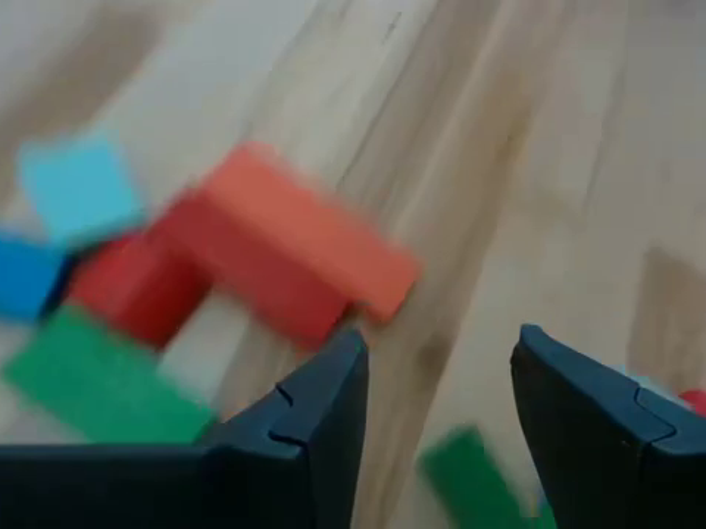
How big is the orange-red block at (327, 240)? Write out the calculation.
True size ≈ 8.9 cm
Endpoints: (222, 162), (405, 298)
Size in the image = √((405 - 222)² + (298 - 162)²) = 228 px
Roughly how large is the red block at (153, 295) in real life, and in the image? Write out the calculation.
True size ≈ 3.8 cm
Endpoints: (91, 259), (188, 316)
Size in the image = √((188 - 91)² + (316 - 259)²) = 113 px
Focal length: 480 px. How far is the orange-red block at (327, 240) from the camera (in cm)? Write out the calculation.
Depth = focal length · true size / size in the image = 480 · 8.9 / 228 = 18.7 cm
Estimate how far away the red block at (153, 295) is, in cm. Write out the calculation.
Depth = focal length · true size / size in the image = 480 · 3.8 / 113 = 16.1 cm
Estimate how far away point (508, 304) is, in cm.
22.2
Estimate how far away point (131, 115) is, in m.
0.196
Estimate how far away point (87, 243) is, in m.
0.161
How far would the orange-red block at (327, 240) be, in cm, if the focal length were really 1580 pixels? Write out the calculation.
Depth = focal length · true size / size in the image = 1580 · 8.9 / 228 = 61.7 cm
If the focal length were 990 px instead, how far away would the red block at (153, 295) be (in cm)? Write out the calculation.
Depth = focal length · true size / size in the image = 990 · 3.8 / 113 = 33.3 cm
